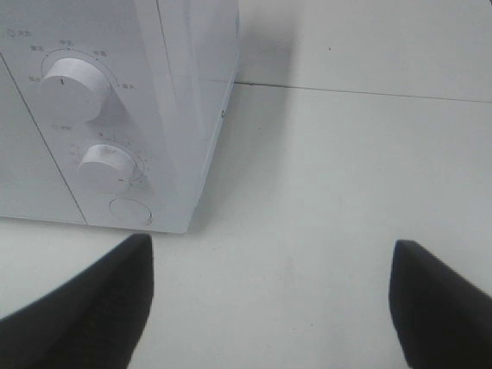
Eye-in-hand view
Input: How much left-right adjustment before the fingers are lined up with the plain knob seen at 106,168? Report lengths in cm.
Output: Left by 11.5 cm.
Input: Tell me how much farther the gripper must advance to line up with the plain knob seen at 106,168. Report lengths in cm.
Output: 18.0 cm.
